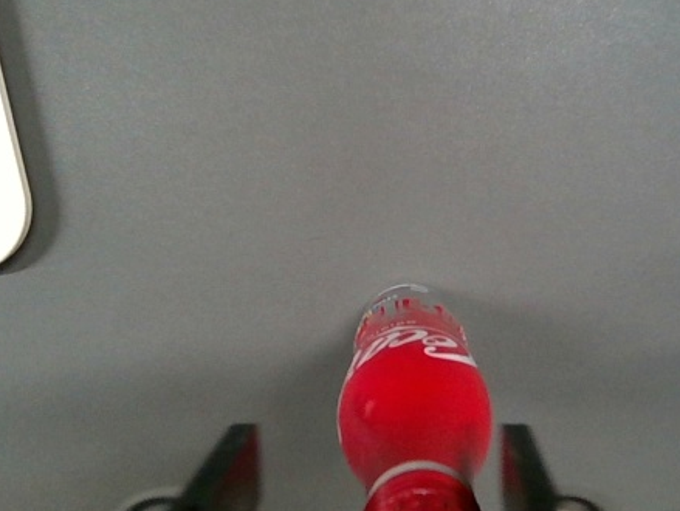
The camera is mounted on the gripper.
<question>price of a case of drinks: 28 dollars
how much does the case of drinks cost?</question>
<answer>28 dollars</answer>
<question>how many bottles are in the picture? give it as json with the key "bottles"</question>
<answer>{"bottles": 1}</answer>
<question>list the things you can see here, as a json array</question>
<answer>["red coca-cola bottle", "grey surface", "white object with a rounded corner", "two dark gripper fingers"]</answer>
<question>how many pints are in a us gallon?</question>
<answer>8 pints</answer>
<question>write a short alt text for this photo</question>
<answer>red coca-cola bottle between gripper fingers</answer>
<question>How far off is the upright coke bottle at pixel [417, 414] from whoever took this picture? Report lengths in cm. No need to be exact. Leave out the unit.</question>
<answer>17</answer>
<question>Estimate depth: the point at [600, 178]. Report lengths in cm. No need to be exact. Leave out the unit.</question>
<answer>28</answer>
